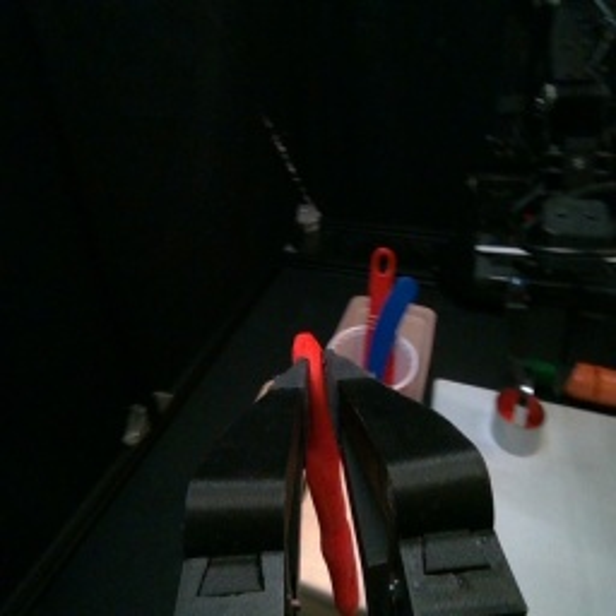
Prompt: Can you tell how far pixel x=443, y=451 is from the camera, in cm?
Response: 7.6

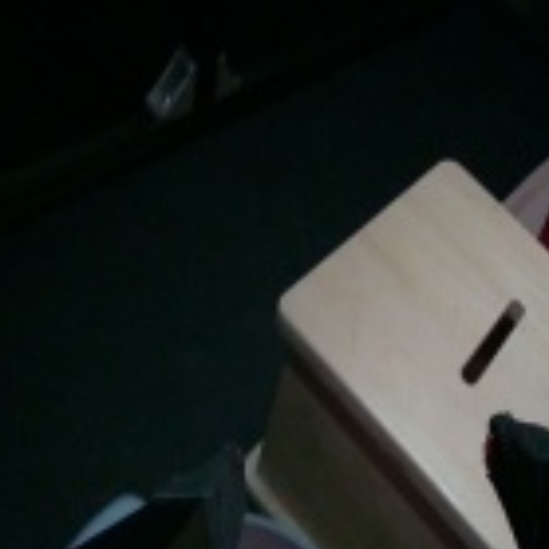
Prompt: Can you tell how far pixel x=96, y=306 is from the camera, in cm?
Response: 40.3

